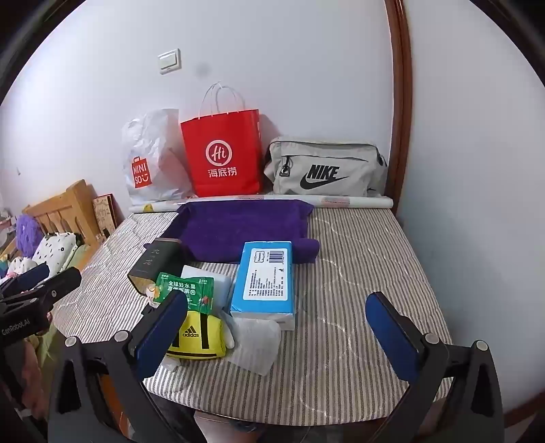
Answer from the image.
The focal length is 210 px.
Prompt: Distance of the point at (267, 121) from the lens (centimetres)? Round it. Answer in a sentence.
Response: The distance between the camera and the point at (267, 121) comes out to 64 cm.

Prompt: Distance of the point at (99, 267) from the lens (centimetres)? Round it. Answer in a sentence.
Response: The distance between the camera and the point at (99, 267) comes out to 42 cm.

Prompt: Distance of the point at (392, 175) from the lens (centimetres)? Round it. Answer in a sentence.
Response: The distance between the camera and the point at (392, 175) comes out to 69 cm.

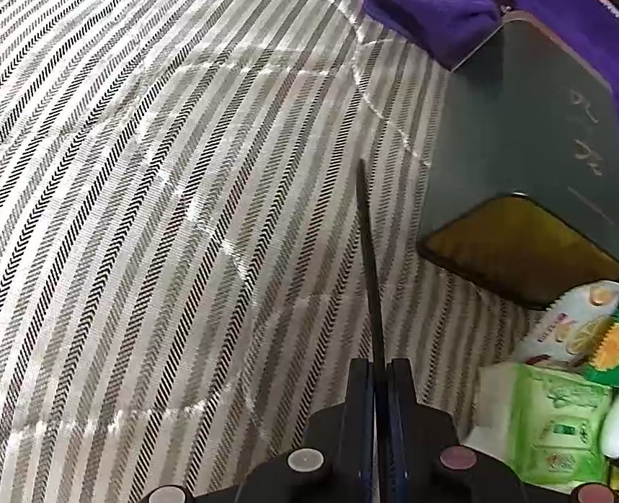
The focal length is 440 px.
Prompt: Distance of the point at (339, 487) from the lens (centimetres)? Round it. Answer in a sentence.
Response: The distance between the camera and the point at (339, 487) comes out to 7 cm.

Prompt: Distance of the point at (560, 157) from the lens (centimetres)? Round it. Answer in a sentence.
Response: The distance between the camera and the point at (560, 157) comes out to 14 cm.

Prompt: Distance of the point at (445, 326) from the lens (centimetres)? Round it. Answer in a sentence.
Response: The distance between the camera and the point at (445, 326) comes out to 18 cm.

